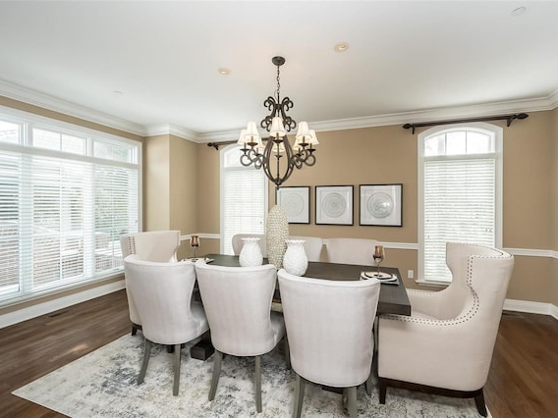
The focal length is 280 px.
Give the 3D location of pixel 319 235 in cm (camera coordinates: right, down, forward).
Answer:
(68, 45, 459)

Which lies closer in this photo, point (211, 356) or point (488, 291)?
point (488, 291)

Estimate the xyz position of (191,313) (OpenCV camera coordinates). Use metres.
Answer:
(-0.68, 0.81, 2.18)

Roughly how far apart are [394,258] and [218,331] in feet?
9.95

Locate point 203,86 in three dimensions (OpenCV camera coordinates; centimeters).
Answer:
(-85, -140, 321)

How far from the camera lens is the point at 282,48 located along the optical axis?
2.37 m

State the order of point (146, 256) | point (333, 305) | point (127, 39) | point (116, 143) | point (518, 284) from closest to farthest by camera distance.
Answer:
point (333, 305)
point (127, 39)
point (146, 256)
point (518, 284)
point (116, 143)

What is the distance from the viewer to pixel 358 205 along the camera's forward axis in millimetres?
4312

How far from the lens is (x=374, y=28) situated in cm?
209

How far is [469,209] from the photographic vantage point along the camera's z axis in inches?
149

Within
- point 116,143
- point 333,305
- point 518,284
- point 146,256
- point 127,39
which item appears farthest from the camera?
point 116,143

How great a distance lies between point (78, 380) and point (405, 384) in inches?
98.1

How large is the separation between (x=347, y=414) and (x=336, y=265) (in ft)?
4.19

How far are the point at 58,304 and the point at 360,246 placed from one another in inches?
157

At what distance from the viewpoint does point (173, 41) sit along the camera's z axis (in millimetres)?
2321

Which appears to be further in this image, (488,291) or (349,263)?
(349,263)

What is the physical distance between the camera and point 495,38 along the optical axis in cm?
217

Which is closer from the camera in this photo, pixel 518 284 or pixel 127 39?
pixel 127 39

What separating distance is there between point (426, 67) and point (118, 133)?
4.44 meters

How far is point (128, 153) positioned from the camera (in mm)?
4791

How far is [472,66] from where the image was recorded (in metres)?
2.63

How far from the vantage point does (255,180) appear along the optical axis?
5.04 m

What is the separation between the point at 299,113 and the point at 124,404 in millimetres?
3721
